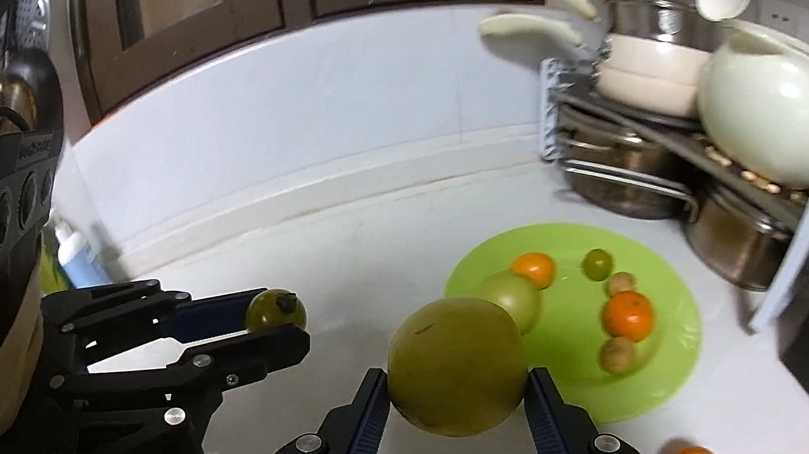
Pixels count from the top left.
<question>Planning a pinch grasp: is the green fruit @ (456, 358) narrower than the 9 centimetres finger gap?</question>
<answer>Yep.</answer>
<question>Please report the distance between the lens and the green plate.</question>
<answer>Close to 27.1 centimetres.</answer>
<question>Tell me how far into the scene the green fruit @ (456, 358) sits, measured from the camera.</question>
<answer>It's 10.0 centimetres away.</answer>
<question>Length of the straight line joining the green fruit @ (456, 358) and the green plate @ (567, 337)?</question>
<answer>Around 19.4 centimetres.</answer>
